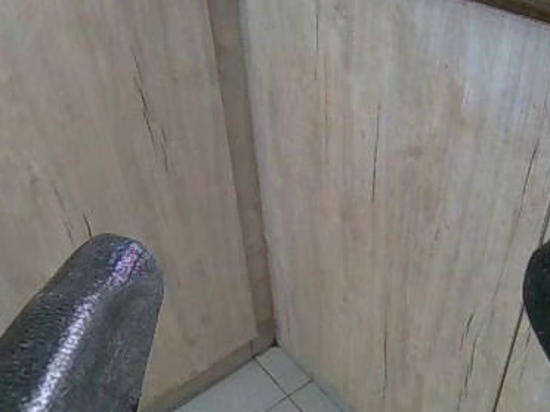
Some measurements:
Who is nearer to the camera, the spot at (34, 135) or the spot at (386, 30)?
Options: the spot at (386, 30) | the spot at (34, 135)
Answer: the spot at (386, 30)
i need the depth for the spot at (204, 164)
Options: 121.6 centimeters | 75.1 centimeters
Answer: 75.1 centimeters
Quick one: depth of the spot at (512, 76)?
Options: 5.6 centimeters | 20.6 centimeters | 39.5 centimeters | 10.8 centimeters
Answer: 39.5 centimeters
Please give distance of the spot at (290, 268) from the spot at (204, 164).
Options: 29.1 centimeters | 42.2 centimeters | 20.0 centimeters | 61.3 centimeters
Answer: 20.0 centimeters
